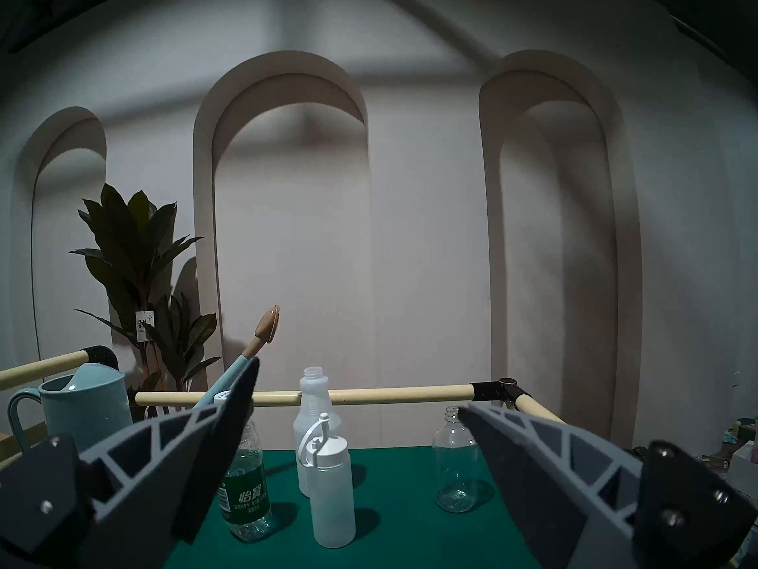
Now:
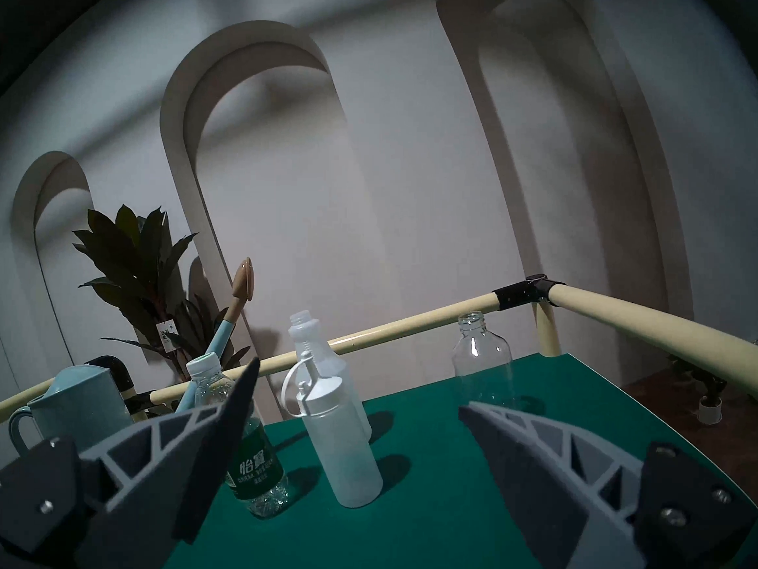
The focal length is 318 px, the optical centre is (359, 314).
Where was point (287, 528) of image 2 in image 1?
[268, 555]
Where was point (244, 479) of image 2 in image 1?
[240, 507]
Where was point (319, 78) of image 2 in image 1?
[355, 127]
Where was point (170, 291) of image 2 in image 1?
[158, 282]
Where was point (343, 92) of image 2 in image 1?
[374, 148]
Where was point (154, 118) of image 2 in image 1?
[192, 112]
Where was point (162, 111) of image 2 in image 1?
[201, 108]
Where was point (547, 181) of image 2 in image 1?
[530, 277]
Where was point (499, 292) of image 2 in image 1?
[476, 386]
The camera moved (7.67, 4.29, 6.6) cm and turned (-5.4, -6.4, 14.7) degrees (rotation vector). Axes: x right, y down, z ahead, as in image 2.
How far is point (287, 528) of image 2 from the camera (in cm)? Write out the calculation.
Same point in image 1: (268, 555)
Lens distortion: too large to triangulate
Depth ≈ 30.2 cm
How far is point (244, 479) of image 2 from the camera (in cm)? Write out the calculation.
Same point in image 1: (240, 507)
Lens distortion: too large to triangulate
Depth ≈ 31.3 cm
